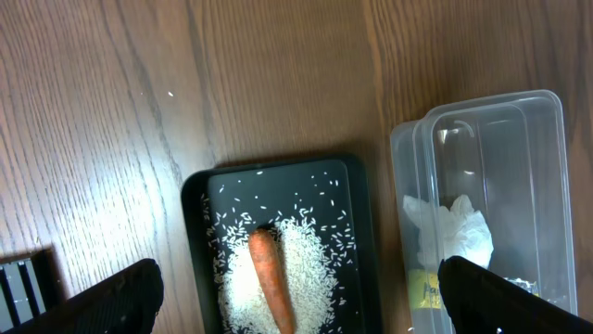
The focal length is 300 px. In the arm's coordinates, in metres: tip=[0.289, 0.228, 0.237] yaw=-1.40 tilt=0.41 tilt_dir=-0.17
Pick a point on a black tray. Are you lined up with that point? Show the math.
Black tray: at (284, 186)
Where the gripper would land: (266, 181)
Gap right in the image ≈ 0.020 m
Gap up in the image ≈ -0.006 m
Image right, in the arm's axes = (cos(yaw), sin(yaw)) = (cos(-1.40), sin(-1.40)) = (0.170, -0.985)
Image up, in the arm's axes = (-sin(yaw), cos(yaw)) = (0.985, 0.170)
Move = gap right × image right + gap up × image up = 0.020 × (0.170, -0.985) + (-0.006) × (0.985, 0.170) = (-0.003, -0.021) m
Target = tip + move = (0.289, 0.228) + (-0.003, -0.021) = (0.286, 0.207) m
Length of the move = √((-0.003)² + (-0.021)²) = 0.021 m
Lined up (within 0.02 m)? 0.021 ≥ 0.02, so no
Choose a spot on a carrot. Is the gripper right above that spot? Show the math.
Carrot: at (262, 246)
Where the gripper would land: (266, 181)
Gap right in the image ≈ -0.005 m
Gap up in the image ≈ -0.066 m
Image right, in the arm's axes = (cos(yaw), sin(yaw)) = (cos(-1.40), sin(-1.40)) = (0.170, -0.985)
Image up, in the arm's axes = (-sin(yaw), cos(yaw)) = (0.985, 0.170)
Move = gap right × image right + gap up × image up = -0.005 × (0.170, -0.985) + (-0.066) × (0.985, 0.170) = (-0.066, -0.006) m
Target = tip + move = (0.289, 0.228) + (-0.066, -0.006) = (0.223, 0.222) m
Length of the move = √((-0.066)² + (-0.006)²) = 0.066 m
Lined up (within 0.02 m)? 0.066 ≥ 0.02, so no
